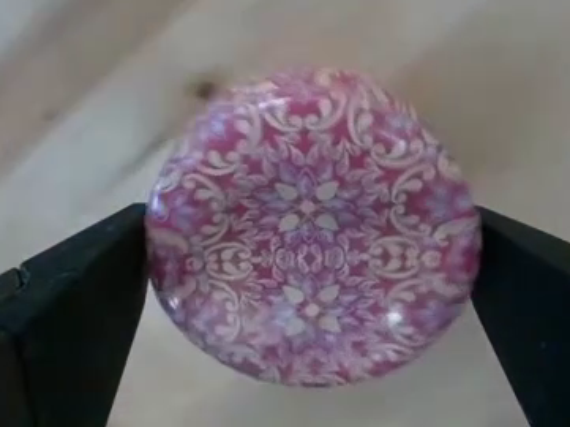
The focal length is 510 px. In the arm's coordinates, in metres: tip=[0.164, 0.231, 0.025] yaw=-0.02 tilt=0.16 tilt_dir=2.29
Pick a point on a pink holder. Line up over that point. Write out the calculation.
Pink holder: at (313, 222)
Going straight down, the gripper lands at: (309, 240)
Gap right in the picture ~ 0.001 m
Gap up in the picture ~ 0.012 m
Picture right, in the arm's axes = (cos(yaw), sin(yaw)) = (cos(-0.02), sin(-0.02)) = (1.000, -0.020)
Picture up, in the arm's axes = (-sin(yaw), cos(yaw)) = (0.020, 1.000)
Move = gap right * picture right + gap up * picture up = 0.001 * (1.000, -0.020) + 0.012 * (0.020, 1.000) = (0.001, 0.012) m
Target = tip + move = (0.164, 0.231) + (0.001, 0.012) = (0.165, 0.243) m
Distance to move = sqrt(0.001**2 + 0.012**2) = 0.012 m
Already lined up (within 0.02 m)? 0.012 < 0.02, so yes
